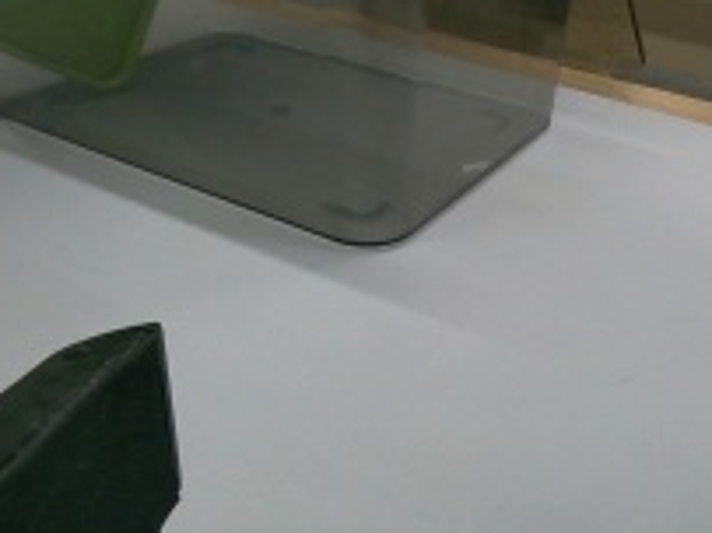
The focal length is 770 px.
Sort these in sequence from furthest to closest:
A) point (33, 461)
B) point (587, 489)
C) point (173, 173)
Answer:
1. point (173, 173)
2. point (587, 489)
3. point (33, 461)

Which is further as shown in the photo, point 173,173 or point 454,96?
point 173,173

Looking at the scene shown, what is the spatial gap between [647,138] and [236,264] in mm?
214

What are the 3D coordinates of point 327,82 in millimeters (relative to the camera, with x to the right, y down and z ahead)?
(-8, -58, 247)

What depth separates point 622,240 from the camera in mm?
283

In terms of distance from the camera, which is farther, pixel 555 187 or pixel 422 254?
pixel 555 187

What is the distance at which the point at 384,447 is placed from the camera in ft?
0.647

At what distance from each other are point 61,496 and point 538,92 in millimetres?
308

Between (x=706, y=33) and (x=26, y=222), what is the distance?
52.36 inches

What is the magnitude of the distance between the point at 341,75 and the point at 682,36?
1304mm

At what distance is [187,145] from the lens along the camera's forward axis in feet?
0.985

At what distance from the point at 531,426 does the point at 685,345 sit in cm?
6.6

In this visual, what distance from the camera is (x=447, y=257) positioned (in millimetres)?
274

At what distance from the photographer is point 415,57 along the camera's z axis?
0.246 m

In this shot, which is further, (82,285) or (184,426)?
(82,285)

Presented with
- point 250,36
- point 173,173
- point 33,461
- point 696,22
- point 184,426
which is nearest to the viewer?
point 33,461

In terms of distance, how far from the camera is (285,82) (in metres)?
0.256

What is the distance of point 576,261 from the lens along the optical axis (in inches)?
10.65

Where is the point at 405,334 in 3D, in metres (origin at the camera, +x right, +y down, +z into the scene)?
(0.016, 0.021, 0.236)

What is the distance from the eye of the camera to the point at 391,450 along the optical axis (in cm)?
19.6

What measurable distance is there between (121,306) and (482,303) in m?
0.115

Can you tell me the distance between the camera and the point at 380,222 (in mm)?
273

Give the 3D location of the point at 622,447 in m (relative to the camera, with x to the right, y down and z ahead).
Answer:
(0.071, 0.048, 0.194)
